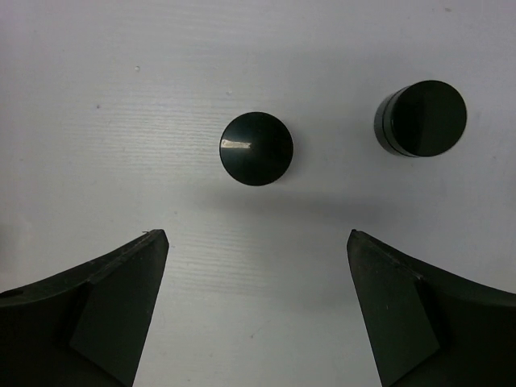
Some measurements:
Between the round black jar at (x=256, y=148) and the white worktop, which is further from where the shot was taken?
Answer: the white worktop
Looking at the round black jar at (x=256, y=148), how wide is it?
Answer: 0.044 m
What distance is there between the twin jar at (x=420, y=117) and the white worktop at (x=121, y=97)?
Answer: 0.194 m
